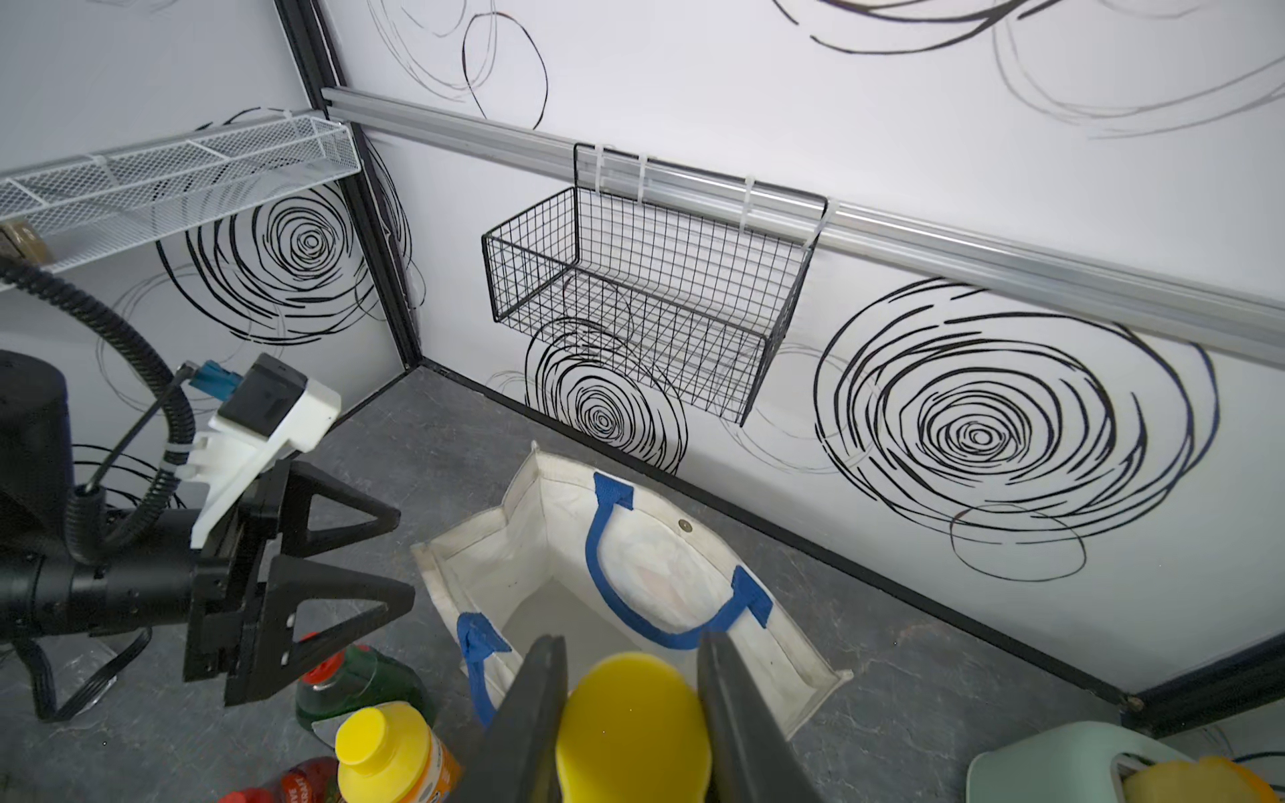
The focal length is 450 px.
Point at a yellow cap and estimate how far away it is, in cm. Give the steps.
Position in the image: (631, 724)
Edges: (560, 727), (706, 727)
Apparent span = 706 - 560 = 146 px
True span ≈ 2.6 cm
Distance = focal length × true span / apparent span = 450 × 2.6 / 146 = 8.0 cm
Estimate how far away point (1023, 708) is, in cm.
51.2
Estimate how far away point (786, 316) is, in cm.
42.8
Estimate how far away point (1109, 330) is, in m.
0.371
